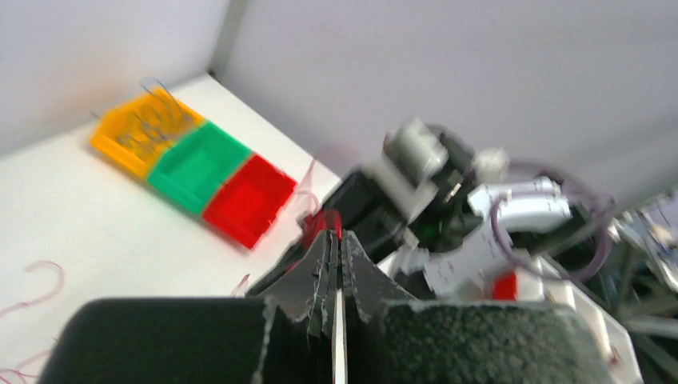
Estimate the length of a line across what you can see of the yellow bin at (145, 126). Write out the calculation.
Physical size: about 17.7 cm
Opposite edges: (112, 159), (174, 99)
Size in the image = sqrt((174 - 112)^2 + (159 - 99)^2) = 86 px
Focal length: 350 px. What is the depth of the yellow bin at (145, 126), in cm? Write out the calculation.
Depth = focal length * physical size / size in the image = 350 * 17.7 / 86 = 72.0 cm
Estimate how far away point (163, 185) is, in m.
0.643
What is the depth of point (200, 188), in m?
0.718
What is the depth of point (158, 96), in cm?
70.0
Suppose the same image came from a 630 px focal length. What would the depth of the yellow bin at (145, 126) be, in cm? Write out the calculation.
Depth = focal length * physical size / size in the image = 630 * 17.7 / 86 = 129.7 cm
